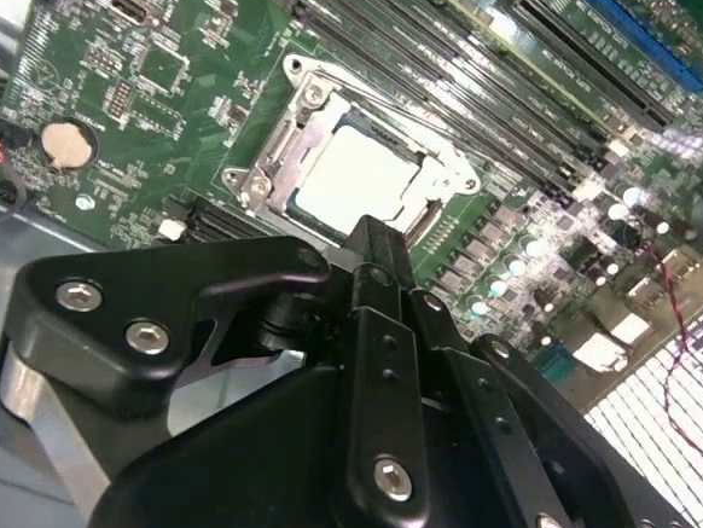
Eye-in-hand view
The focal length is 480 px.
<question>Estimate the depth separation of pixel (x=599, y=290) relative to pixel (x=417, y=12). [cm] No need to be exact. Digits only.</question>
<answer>7</answer>
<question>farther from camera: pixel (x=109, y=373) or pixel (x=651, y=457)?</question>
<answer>pixel (x=651, y=457)</answer>
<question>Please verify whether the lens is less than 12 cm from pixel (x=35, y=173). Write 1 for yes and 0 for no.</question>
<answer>0</answer>
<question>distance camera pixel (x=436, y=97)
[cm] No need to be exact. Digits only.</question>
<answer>20</answer>
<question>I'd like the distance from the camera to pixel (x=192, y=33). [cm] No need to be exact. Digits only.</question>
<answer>19</answer>
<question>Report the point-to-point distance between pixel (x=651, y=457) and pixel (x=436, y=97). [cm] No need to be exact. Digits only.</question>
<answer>19</answer>
